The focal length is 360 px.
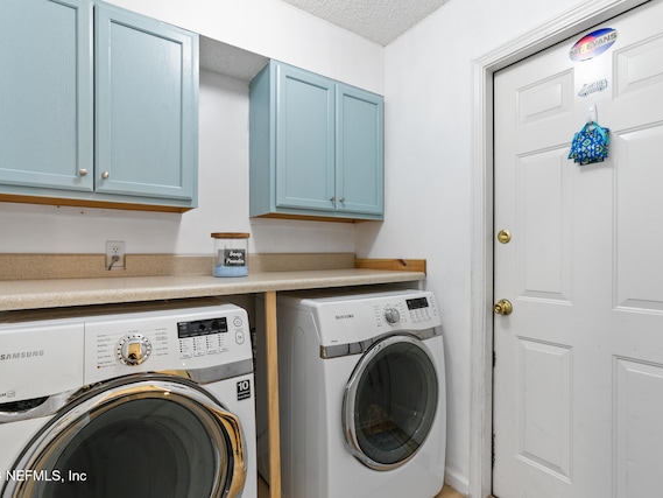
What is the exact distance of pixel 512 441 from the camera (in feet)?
5.53

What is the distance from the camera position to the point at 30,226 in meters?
1.56

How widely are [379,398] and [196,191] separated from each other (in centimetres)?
123

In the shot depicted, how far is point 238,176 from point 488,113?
1352mm

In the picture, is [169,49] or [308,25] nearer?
[169,49]

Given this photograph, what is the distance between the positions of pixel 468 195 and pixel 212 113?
1429 millimetres

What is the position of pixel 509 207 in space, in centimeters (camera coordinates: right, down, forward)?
(84, -20, 171)

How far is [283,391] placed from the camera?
163 cm

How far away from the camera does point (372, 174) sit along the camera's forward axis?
7.26ft

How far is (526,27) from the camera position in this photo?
1.57 m

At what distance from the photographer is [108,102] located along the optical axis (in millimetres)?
1452

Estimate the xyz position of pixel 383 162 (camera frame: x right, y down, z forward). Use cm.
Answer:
(33, -54, 228)

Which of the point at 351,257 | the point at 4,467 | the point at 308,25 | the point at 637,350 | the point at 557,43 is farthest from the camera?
the point at 351,257

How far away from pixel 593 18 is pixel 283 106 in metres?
1.35

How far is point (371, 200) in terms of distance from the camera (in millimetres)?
2211

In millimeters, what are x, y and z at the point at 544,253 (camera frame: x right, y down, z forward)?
(922, 20, 1577)

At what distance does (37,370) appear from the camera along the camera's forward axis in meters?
0.94

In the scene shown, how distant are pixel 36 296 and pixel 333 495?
47.9 inches

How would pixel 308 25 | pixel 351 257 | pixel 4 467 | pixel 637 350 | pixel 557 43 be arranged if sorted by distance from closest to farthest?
pixel 4 467
pixel 637 350
pixel 557 43
pixel 308 25
pixel 351 257

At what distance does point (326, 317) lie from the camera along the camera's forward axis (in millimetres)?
1431

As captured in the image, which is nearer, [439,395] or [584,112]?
[584,112]

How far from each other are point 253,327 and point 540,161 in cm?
165

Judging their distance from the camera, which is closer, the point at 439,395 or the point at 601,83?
the point at 601,83
